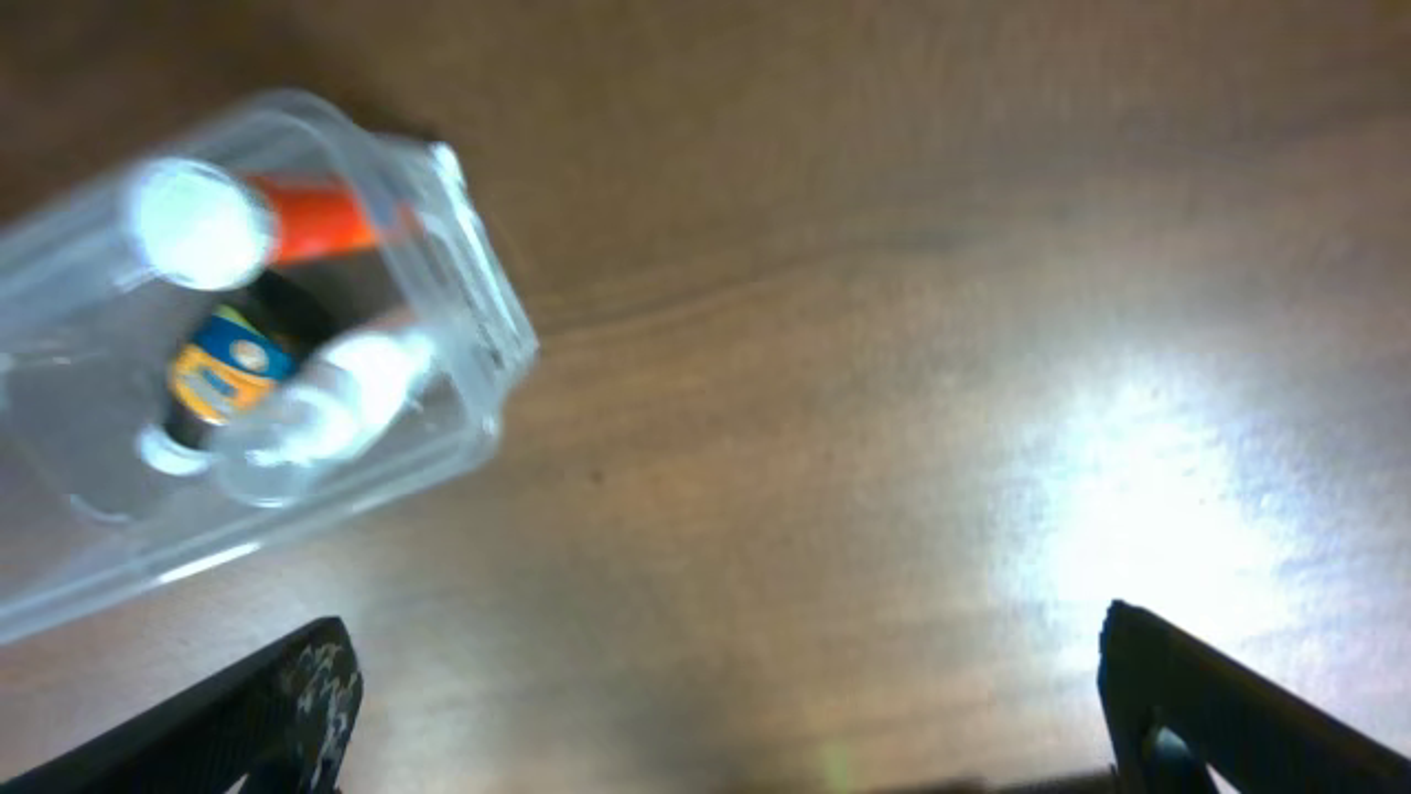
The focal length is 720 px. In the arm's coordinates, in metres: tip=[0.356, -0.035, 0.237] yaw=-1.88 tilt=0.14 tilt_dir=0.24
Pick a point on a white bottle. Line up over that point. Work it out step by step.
White bottle: at (331, 411)
Going straight down, the gripper lands at: (742, 310)
Error right in the picture ≈ -0.138 m
Error up in the picture ≈ -0.019 m
Picture right, in the arm's axes = (cos(yaw), sin(yaw)) = (cos(-1.88), sin(-1.88)) = (-0.304, -0.953)
Picture up, in the arm's axes = (-sin(yaw), cos(yaw)) = (0.953, -0.304)
Move = error right × picture right + error up × picture up = -0.138 × (-0.304, -0.953) + (-0.019) × (0.953, -0.304) = (0.024, 0.137) m
Goal = tip + move = (0.356, -0.035) + (0.024, 0.137) = (0.380, 0.102) m
Distance to move = √(0.024² + 0.137²) = 0.139 m
Lined up to begin with (within 0.02 m)? 0.139 ≥ 0.02, so no
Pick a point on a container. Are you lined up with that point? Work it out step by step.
Container: at (115, 528)
Going straight down, the gripper lands at: (742, 310)
Error right in the picture ≈ -0.347 m
Error up in the picture ≈ -0.132 m
Picture right, in the arm's axes = (cos(yaw), sin(yaw)) = (cos(-1.88), sin(-1.88)) = (-0.304, -0.953)
Picture up, in the arm's axes = (-sin(yaw), cos(yaw)) = (0.953, -0.304)
Move = error right × picture right + error up × picture up = -0.347 × (-0.304, -0.953) + (-0.132) × (0.953, -0.304) = (-0.020, 0.371) m
Goal = tip + move = (0.356, -0.035) + (-0.020, 0.371) = (0.336, 0.336) m
Distance to move = √((-0.020)² + 0.371²) = 0.372 m
Lined up (within 0.02 m)? 0.372 ≥ 0.02, so no
